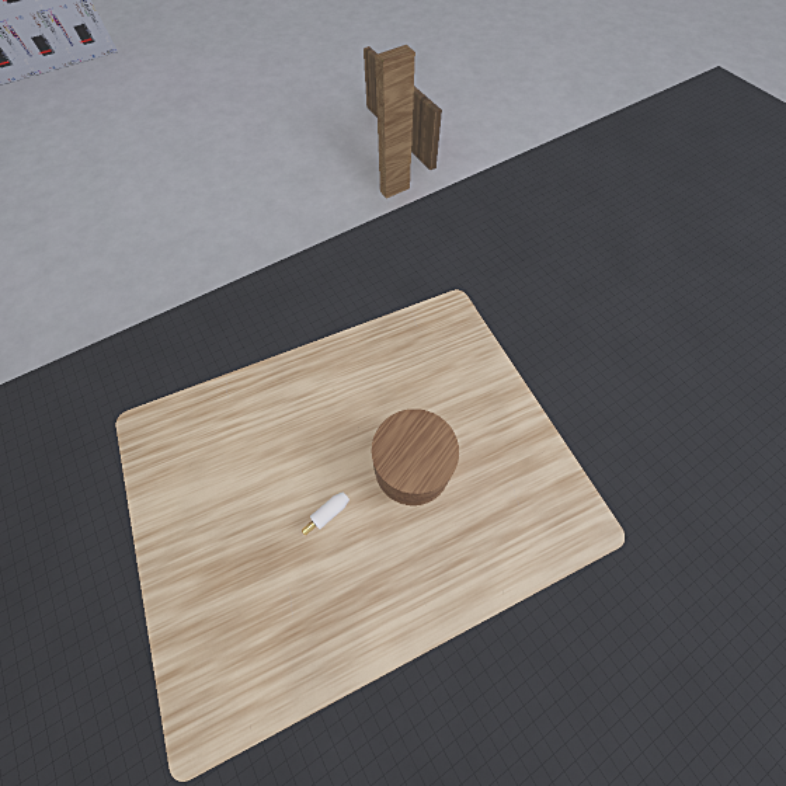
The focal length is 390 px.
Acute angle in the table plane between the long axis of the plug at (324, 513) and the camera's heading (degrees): 49
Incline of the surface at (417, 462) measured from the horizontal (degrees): 0
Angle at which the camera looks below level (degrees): 65
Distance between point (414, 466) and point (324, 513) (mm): 79
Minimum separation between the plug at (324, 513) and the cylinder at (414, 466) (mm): 26
